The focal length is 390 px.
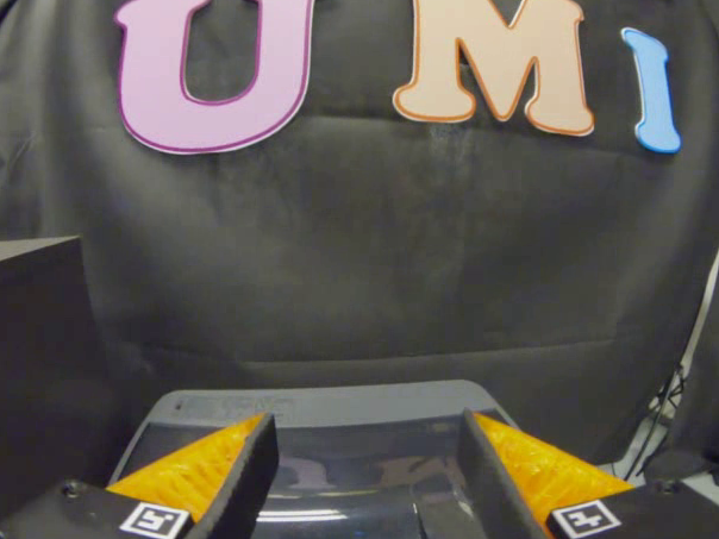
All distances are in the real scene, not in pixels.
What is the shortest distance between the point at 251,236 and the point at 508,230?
340 mm

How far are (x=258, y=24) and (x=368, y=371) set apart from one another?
562mm

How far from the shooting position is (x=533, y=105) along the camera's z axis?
446 mm

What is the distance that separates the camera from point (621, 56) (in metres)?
0.44

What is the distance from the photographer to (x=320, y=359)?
532 millimetres

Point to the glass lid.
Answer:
(351, 518)

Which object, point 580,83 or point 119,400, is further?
point 580,83

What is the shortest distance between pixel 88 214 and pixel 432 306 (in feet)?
1.65

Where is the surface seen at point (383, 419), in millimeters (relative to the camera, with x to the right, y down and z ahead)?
(22, 163, 345)

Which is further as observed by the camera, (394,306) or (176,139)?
(394,306)

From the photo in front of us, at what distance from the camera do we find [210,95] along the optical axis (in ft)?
1.35

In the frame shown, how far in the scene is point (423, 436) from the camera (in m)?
0.33

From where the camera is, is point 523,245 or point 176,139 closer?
point 176,139

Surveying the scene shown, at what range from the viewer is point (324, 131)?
0.44 meters

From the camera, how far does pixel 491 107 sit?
0.44m

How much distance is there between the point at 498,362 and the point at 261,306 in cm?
37.1

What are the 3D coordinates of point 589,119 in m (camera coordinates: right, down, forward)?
(0.336, -0.256, 0.463)

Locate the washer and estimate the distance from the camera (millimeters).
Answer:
(357, 411), 359 millimeters

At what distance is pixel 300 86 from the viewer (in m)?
0.42
